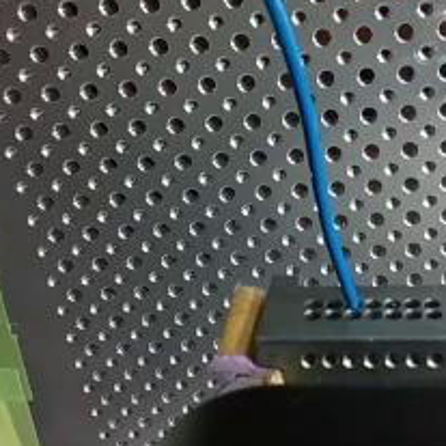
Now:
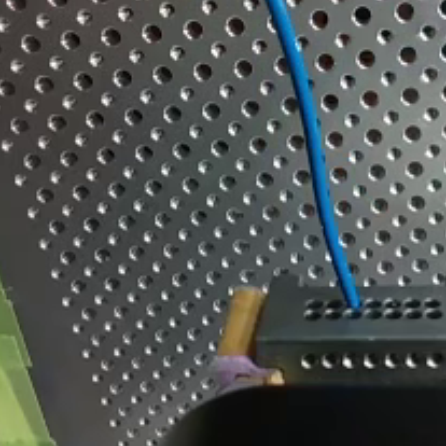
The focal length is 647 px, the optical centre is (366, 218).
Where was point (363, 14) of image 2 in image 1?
[364, 33]
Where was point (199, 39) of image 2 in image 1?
[204, 54]
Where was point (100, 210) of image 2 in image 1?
[99, 218]
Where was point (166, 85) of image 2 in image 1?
[171, 97]
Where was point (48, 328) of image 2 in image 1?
[42, 336]
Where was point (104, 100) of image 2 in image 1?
[109, 110]
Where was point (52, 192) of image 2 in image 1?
[53, 200]
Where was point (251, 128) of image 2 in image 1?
[252, 141]
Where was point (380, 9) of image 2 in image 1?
[381, 29]
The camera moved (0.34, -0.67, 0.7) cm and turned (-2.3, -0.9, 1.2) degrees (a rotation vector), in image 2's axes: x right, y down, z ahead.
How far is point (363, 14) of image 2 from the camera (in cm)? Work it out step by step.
Same point in image 1: (364, 33)
Lens distortion: small
Without the rotation = (364, 33) rotated by (2.3, 0.9, -1.2) degrees = (370, 5)
Disparity in y = 5 - 14 = -9 px, too small to triangulate
Depth by eye: about 30.6 cm
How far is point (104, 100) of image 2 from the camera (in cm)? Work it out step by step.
Same point in image 1: (109, 110)
Lens distortion: small
Without the rotation = (109, 110) rotated by (2.3, 0.9, -1.2) degrees = (116, 89)
Disparity in x = 116 - 104 = 12 px
Pixels from centre = 116 - 366 = -250 px
Depth = (focal length * move right - pixels from centre * move ahead) / disparity = (647 * 0.34 - (-250) * 0.7) / 12 = (219.98 - (-175)) / 12 = 394.98 / 12 = 32.9 cm
